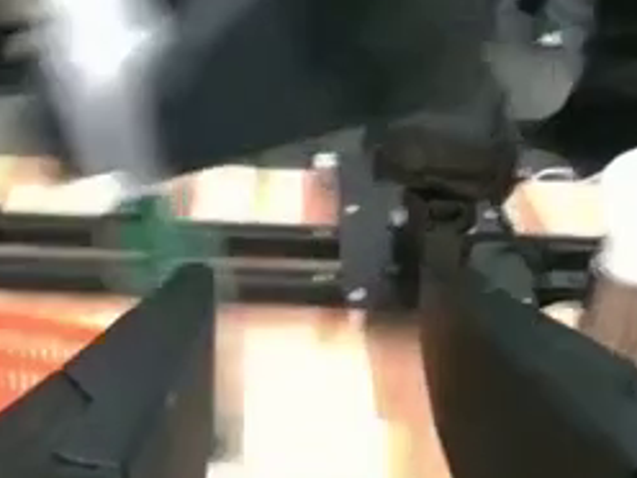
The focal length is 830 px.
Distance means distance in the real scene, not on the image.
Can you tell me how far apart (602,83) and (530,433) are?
0.099 metres

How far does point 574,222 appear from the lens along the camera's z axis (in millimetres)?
655

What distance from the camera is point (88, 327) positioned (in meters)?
0.459

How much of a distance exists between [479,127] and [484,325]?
41.2cm

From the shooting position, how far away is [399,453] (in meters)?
0.473

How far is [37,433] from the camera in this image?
2.50 inches

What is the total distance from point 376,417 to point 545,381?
0.427m

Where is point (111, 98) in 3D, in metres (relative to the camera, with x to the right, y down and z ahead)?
(-0.025, -0.017, 0.099)

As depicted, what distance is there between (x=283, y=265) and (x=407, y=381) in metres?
0.125

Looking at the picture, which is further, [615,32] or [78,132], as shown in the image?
[615,32]

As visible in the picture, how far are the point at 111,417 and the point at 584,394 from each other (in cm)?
3.9

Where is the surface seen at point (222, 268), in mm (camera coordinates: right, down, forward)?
(-68, 20, 579)

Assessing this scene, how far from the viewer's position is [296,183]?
694 mm

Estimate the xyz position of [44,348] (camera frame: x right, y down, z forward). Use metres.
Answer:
(-0.157, 0.062, 0.471)

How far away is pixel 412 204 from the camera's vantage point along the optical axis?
21.63 inches

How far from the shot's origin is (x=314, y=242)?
607 millimetres

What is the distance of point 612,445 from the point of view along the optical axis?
6.6 cm

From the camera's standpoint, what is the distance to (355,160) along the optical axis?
0.684 meters

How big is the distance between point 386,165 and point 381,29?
1.308 feet
